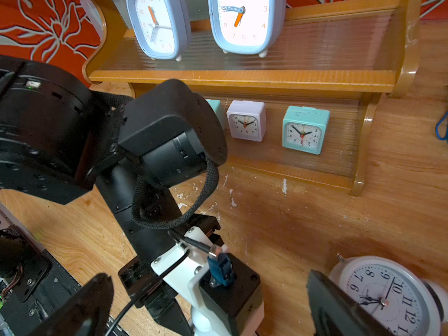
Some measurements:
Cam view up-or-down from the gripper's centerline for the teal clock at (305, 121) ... up
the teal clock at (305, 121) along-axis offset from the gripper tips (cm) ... 23.0
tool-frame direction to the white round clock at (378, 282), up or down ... down
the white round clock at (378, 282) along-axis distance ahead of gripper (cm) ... 8.3
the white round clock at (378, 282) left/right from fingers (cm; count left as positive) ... -18.3
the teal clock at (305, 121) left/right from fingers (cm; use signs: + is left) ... -14.0
